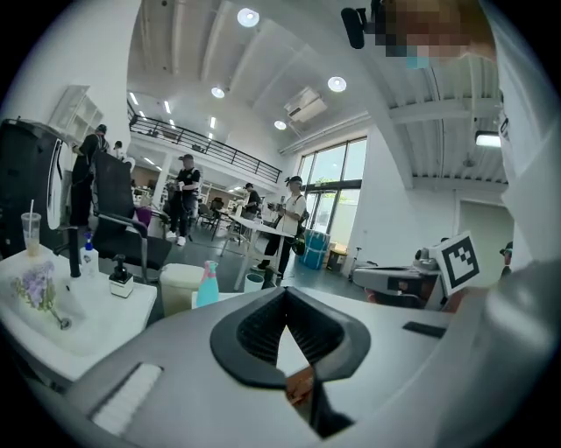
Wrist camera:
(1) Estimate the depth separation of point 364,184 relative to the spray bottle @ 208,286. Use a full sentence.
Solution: Measured from the camera, point 364,184 sits behind the spray bottle @ 208,286 by 2.80 m.
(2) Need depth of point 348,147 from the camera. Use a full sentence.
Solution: By my estimate, point 348,147 is 4.08 m from the camera.
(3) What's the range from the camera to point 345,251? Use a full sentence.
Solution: Point 345,251 is at a depth of 3.36 m.
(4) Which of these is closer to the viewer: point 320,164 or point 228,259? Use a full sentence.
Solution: Looking at point 320,164 and point 228,259, what sits nearer the lens is point 228,259.
